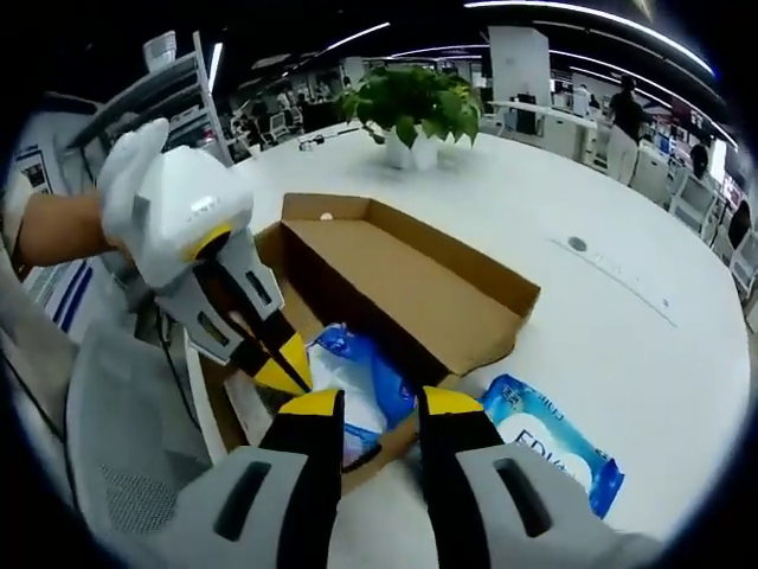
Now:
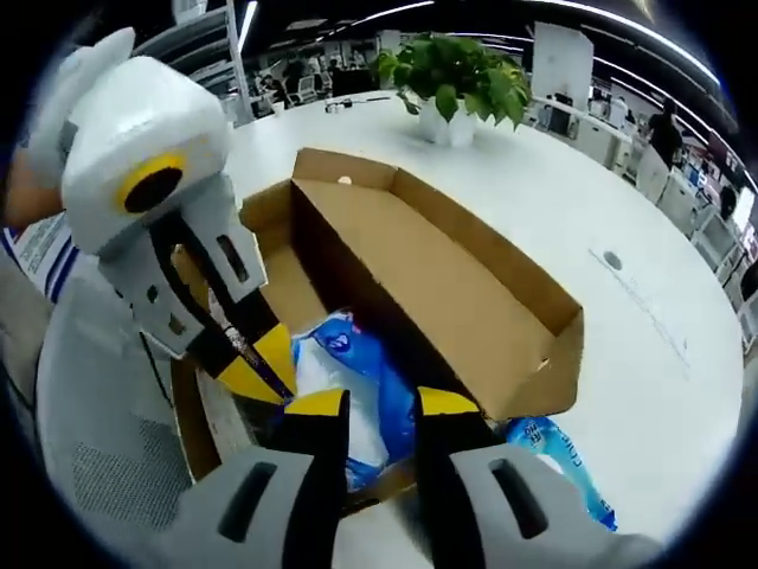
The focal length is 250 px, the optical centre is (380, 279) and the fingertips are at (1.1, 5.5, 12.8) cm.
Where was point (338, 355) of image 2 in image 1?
[339, 353]
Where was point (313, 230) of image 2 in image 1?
[303, 260]
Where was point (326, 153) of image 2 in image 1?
[307, 195]
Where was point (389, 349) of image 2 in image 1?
[379, 346]
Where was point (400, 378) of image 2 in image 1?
[390, 365]
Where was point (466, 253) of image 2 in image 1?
[435, 263]
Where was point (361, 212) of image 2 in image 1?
[344, 242]
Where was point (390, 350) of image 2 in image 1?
[380, 346]
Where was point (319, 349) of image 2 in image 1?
[323, 351]
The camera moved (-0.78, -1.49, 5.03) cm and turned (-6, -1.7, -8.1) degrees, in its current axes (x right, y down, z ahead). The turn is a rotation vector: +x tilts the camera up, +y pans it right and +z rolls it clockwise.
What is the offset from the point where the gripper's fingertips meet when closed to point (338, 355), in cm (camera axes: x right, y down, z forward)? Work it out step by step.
Same point in image 1: (339, 353)
Lens distortion: small
Corrected for the turn = (339, 353) rotated by (6, 1.7, 8.1) degrees = (340, 319)
Parallax in y = 319 - 355 = -36 px
Pixels from centre = 319 - 279 = 40 px
Depth = (focal length · move down - pixels from centre · move ahead) / parallax = (250 · (-1.49) - 40 · 5.03) / (-36) = (-372.5 - 201.2) / (-36) = -573.7 / (-36) = 15.9 cm
Right of the camera ≈ -2.8 cm
Down from the camera ≈ 5.0 cm
From the fingertips = (right, down, depth) - fingertips = (-2.8, 5.0, 15.9) - (1.1, 5.5, 12.8) = (-3.9, -0.5, 3.1) cm
Between the fingers? no
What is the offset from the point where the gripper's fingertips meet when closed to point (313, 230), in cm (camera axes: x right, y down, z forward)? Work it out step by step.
Same point in image 1: (303, 260)
Lens distortion: small
Corrected for the turn = (303, 260) rotated by (6, 1.7, 8.1) degrees = (315, 223)
Parallax in y = 223 - 230 = -7 px, too small to triangulate
Estimated depth ≈ 23.9 cm
Right of the camera ≈ -6.7 cm
Down from the camera ≈ -4.9 cm
From the fingertips = (right, down, depth) - fingertips = (-6.7, -4.9, 23.9) - (1.1, 5.5, 12.8) = (-7.8, -10.4, 11.1) cm
Between the fingers? no
